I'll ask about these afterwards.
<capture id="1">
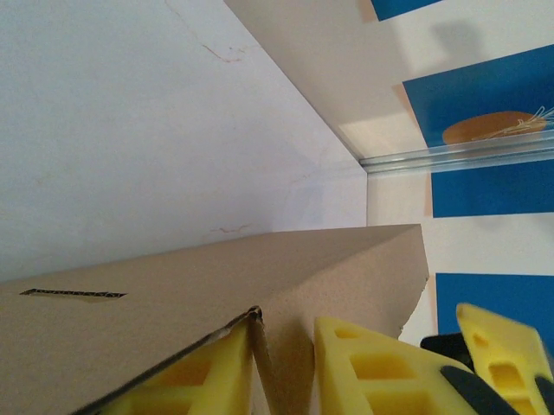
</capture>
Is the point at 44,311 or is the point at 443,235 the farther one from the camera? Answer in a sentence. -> The point at 443,235, it's more distant.
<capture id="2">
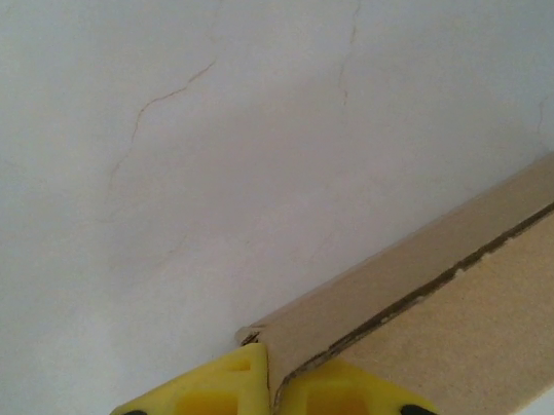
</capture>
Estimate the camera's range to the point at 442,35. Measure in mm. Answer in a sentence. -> It's roughly 352 mm from the lens.
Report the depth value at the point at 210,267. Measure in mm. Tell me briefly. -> Maybe 267 mm.
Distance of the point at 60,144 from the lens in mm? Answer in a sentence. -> I'd estimate 287 mm.
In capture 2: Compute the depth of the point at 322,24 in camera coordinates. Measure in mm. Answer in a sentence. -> It's about 344 mm away.
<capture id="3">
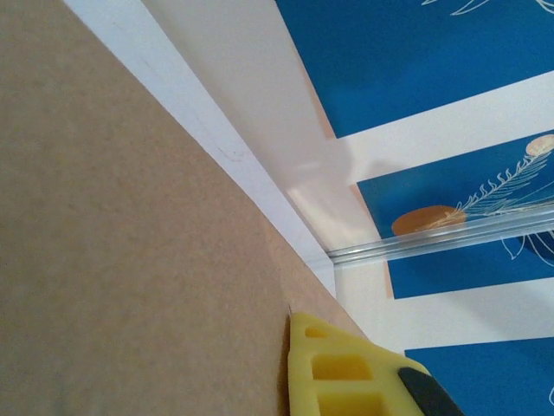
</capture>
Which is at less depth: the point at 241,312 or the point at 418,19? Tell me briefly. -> Going with the point at 241,312.
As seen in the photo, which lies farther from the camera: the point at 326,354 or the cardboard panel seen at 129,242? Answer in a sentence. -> The point at 326,354 is further away.
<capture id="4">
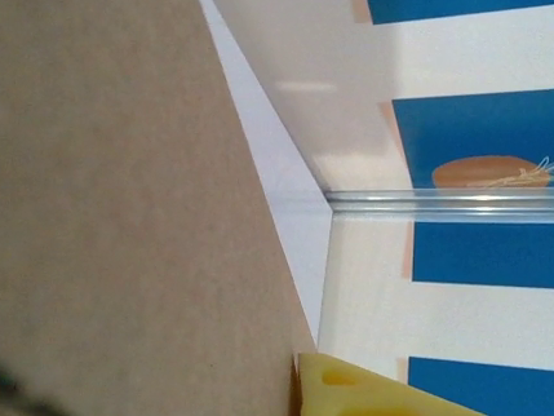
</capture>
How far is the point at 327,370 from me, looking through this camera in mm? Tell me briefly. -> Estimated at 83 mm.
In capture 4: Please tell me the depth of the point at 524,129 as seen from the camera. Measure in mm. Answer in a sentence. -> That's 594 mm.
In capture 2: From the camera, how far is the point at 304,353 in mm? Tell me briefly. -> 83 mm.
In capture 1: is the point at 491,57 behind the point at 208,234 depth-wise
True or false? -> True
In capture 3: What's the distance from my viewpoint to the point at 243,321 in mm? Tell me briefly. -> 65 mm.
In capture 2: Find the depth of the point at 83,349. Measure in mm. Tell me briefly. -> Maybe 243 mm.
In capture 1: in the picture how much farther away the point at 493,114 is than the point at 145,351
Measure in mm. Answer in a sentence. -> The gap is 489 mm.
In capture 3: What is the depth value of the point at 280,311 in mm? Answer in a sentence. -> I'd say 82 mm.
